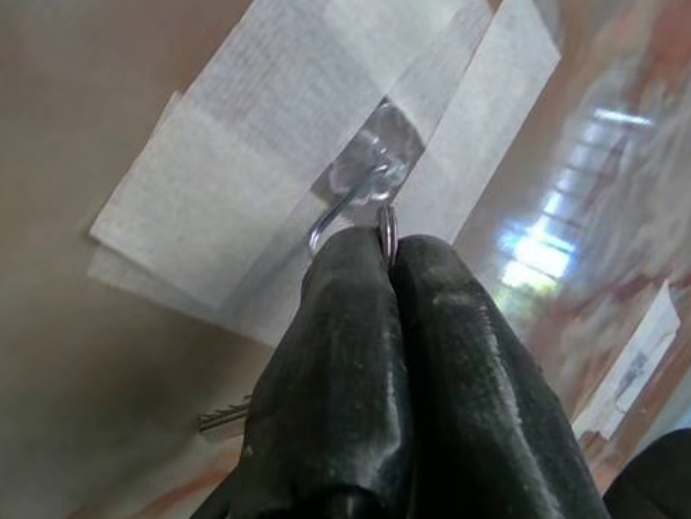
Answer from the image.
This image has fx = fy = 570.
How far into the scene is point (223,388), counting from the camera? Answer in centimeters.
11.9 centimetres

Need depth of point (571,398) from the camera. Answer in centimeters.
30.3 centimetres

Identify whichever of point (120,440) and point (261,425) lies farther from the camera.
Point (120,440)

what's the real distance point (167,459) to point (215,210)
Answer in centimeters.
5.5 centimetres

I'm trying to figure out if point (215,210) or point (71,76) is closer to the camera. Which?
Point (71,76)

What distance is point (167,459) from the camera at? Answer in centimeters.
11.7 centimetres

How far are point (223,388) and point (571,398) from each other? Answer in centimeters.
23.8 centimetres

